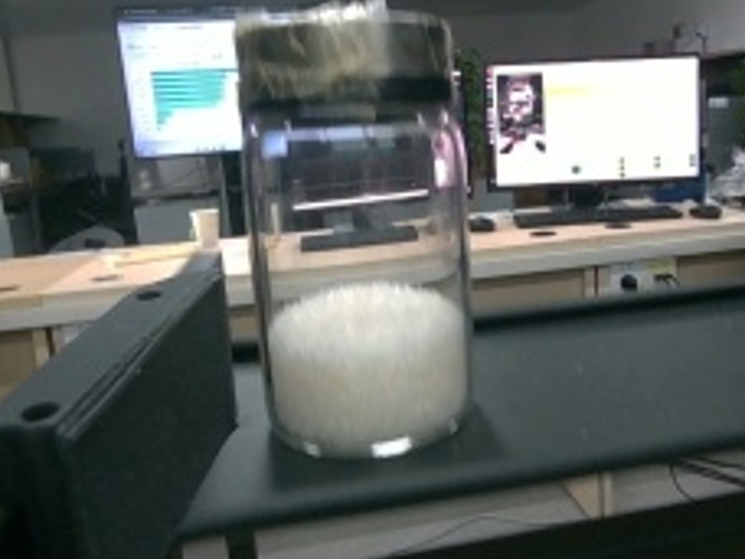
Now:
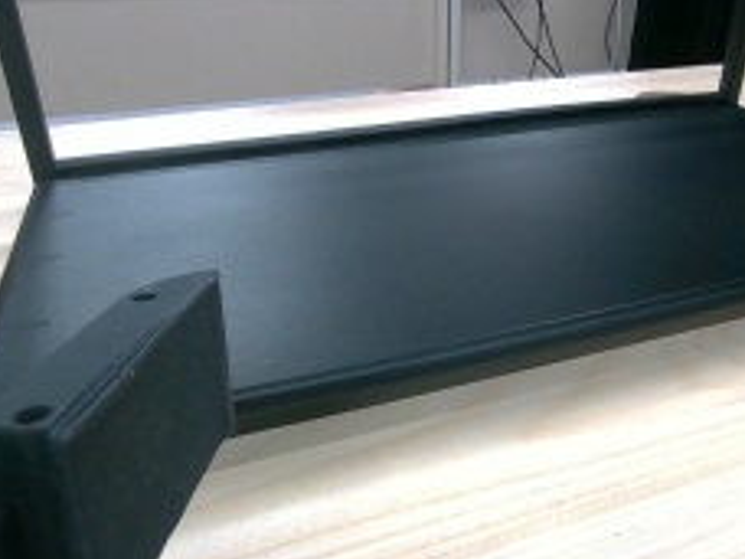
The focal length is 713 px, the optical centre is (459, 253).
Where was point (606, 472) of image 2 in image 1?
out of view
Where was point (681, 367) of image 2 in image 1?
out of view
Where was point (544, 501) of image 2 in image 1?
out of view
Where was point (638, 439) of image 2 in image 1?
out of view
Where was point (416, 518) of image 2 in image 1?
out of view
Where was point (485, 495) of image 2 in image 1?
out of view
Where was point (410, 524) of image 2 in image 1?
out of view
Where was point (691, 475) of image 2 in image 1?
out of view
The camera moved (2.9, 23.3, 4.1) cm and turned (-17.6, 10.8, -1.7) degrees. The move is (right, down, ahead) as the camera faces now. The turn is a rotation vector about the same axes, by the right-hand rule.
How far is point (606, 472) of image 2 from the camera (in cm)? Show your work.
In image 1: out of view, so can't triangulate
Depth ≈ 17.4 cm
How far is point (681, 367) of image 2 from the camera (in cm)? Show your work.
In image 1: out of view, so can't triangulate
Depth ≈ 21.2 cm
